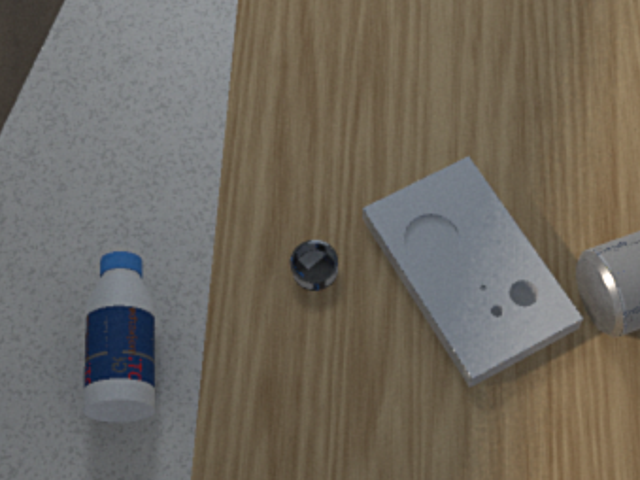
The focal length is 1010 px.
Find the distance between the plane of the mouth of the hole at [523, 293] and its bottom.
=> 1.3 cm
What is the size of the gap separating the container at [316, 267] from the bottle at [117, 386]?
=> 10.3 cm
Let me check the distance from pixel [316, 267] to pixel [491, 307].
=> 13.6 cm
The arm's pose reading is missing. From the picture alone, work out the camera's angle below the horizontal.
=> 62°
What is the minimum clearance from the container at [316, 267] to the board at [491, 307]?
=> 3.5 cm
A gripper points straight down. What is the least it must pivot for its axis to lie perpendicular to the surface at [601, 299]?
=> 89°
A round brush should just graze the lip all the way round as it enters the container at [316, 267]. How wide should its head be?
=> 3.2 cm
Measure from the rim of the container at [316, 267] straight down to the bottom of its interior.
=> 1.2 cm
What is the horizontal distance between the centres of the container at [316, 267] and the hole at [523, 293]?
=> 15.7 cm
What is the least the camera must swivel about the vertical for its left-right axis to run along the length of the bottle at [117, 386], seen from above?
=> 86°
